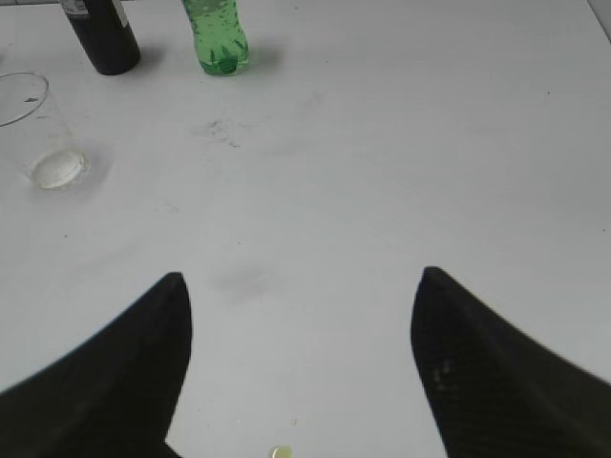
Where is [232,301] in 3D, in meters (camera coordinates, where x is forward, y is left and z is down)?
(0.367, 0.059, 0.070)

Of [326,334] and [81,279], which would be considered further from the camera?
[81,279]

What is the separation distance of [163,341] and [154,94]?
49.1 centimetres

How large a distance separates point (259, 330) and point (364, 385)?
0.086 metres

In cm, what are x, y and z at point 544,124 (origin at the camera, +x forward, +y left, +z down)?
(45.8, -23.0, -8.5)

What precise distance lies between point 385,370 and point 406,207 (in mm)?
145

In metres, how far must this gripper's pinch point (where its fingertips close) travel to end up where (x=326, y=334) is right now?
0.234

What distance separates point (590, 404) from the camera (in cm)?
6.7

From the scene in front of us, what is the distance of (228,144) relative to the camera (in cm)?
47.7

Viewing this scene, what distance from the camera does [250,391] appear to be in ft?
1.066

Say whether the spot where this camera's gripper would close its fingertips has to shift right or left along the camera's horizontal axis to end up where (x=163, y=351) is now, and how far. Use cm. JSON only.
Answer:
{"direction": "left", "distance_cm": 2.8}

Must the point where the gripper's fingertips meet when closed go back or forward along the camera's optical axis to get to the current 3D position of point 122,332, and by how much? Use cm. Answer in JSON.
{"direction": "back", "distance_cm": 3.5}

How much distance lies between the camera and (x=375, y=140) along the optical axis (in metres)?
0.463

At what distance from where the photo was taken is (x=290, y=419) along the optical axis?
31.2 centimetres

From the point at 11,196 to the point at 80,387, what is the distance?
46.2 cm

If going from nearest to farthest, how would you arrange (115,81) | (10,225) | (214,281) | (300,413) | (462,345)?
(462,345) → (300,413) → (214,281) → (10,225) → (115,81)

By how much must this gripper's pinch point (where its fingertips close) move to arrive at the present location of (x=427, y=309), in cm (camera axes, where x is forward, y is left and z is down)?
(-1.0, -3.0, -0.2)

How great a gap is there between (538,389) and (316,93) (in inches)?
18.58

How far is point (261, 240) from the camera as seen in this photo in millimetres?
400

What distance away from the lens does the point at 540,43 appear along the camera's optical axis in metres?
0.536

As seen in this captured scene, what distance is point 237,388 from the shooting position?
12.86 inches

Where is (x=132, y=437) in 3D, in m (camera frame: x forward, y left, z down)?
(0.079, 0.029, 0.038)

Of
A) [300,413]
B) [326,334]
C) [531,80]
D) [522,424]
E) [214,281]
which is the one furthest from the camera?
[531,80]

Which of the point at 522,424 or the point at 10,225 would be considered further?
the point at 10,225

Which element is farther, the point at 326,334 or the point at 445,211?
the point at 445,211

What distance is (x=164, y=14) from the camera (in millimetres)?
644

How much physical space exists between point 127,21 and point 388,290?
17.10 inches
